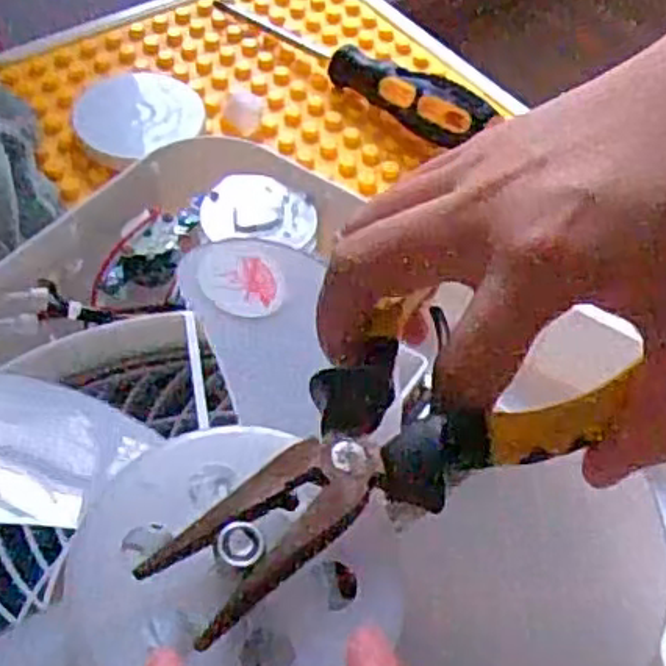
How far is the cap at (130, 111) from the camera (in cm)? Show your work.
Opposite edges: (70, 116), (205, 116)
Physical size: about 7.1 cm
Size in the image = 205 - 70 = 135 px
Focal length: about 890 px
Distance = focal length * physical size / size in the image = 890 * 7.1 / 135 = 46.8 cm
